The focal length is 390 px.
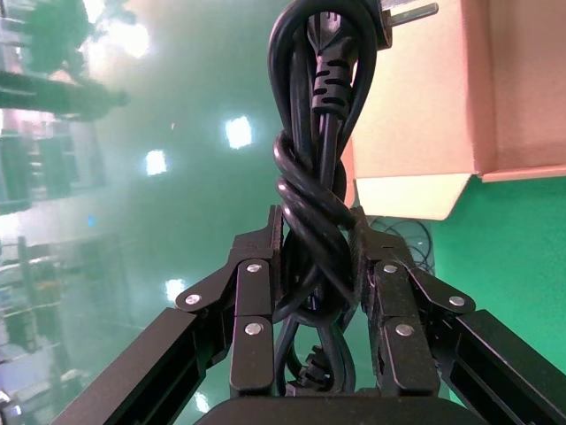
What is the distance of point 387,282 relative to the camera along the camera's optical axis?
113 mm

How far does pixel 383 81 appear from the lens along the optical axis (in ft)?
1.47

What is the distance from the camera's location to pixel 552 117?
340 mm

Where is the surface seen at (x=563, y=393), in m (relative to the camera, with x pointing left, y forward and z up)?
(-0.059, 0.078, -0.038)

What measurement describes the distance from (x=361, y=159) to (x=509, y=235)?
0.627ft

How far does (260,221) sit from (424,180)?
0.29 meters

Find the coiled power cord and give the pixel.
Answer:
(317, 169)

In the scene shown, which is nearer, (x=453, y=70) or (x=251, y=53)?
(x=453, y=70)

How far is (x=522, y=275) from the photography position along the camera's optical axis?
374mm

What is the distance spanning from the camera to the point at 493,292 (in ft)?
1.29

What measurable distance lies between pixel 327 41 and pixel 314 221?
6.6 centimetres

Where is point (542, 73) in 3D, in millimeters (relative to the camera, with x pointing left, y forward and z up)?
(-236, 341, 127)

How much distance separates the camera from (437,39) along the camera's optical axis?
38.4 cm

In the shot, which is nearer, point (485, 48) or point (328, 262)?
point (328, 262)

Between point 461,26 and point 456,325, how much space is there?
13.74 inches

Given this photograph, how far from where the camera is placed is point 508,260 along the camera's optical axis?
1.247 feet

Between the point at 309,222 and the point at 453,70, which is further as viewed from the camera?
the point at 453,70

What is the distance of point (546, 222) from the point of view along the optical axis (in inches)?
13.97
